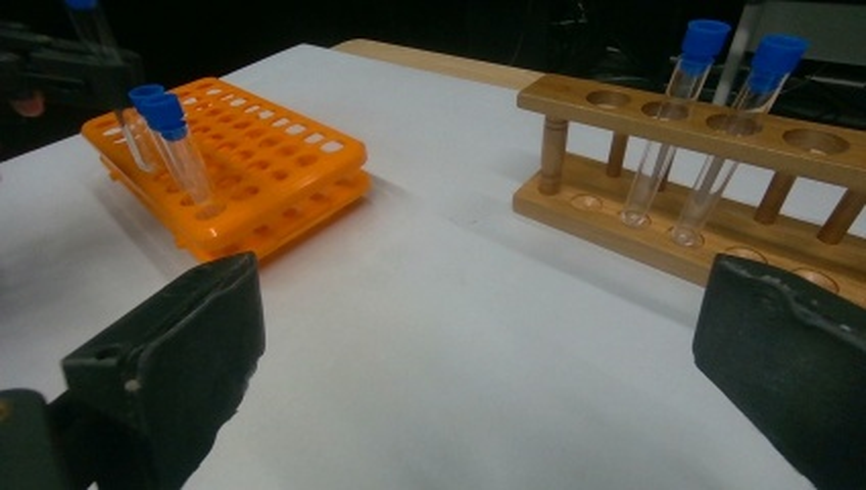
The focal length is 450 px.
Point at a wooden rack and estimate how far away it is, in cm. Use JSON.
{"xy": [572, 197], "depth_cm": 28.9}
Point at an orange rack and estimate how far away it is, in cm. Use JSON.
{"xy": [284, 162], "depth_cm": 29.2}
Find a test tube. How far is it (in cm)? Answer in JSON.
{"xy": [781, 52], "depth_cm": 17.6}
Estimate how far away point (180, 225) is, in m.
0.26
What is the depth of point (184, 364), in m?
0.06
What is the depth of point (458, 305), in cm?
25.0
